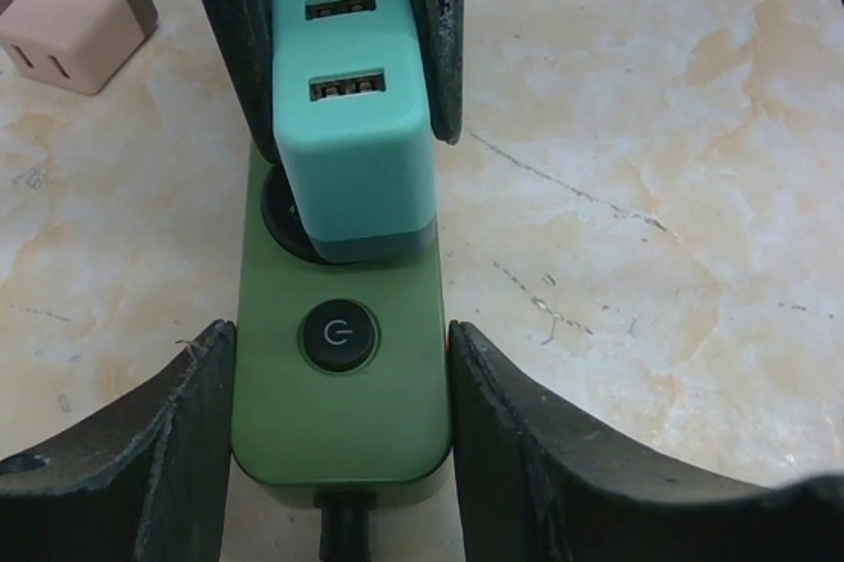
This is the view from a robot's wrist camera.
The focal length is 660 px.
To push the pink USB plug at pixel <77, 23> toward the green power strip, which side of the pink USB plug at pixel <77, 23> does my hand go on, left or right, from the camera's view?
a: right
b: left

b

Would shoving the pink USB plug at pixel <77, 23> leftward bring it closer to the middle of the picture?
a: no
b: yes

a

